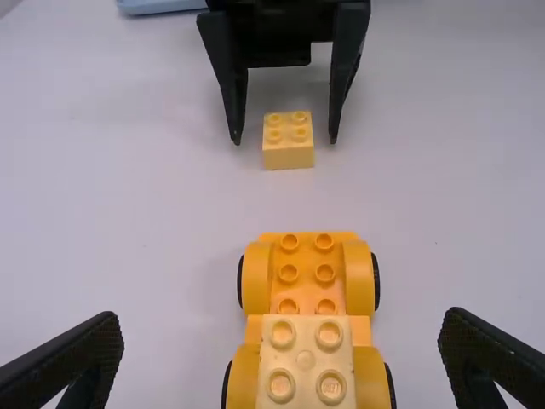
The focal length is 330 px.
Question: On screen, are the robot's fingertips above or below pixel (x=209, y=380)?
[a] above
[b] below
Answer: a

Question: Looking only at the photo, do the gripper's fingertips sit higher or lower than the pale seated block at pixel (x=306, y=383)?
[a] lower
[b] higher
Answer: b

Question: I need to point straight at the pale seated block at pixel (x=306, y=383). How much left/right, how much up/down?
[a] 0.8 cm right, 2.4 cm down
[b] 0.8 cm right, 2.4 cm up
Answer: a

